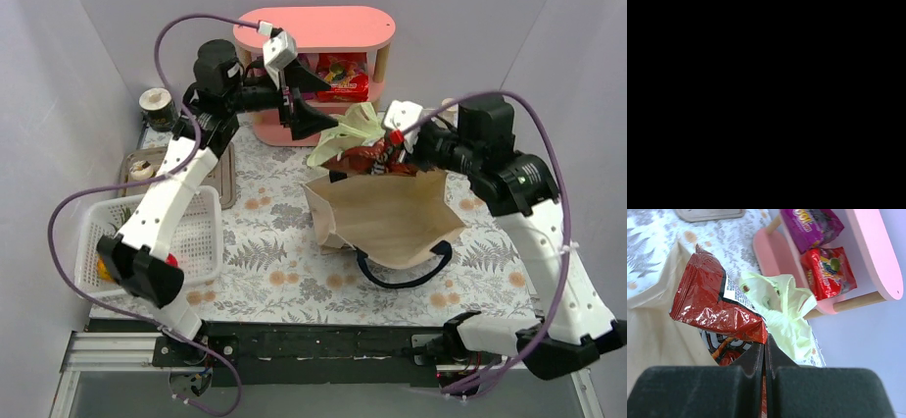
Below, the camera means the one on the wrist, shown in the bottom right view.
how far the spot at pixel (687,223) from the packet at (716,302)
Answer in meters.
0.546 meters

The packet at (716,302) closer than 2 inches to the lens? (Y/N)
N

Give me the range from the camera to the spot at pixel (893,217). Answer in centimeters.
45.2 centimeters

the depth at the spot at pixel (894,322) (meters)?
0.518 meters

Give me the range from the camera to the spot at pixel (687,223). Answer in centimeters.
52.5 centimeters

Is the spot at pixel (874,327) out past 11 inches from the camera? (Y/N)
Y

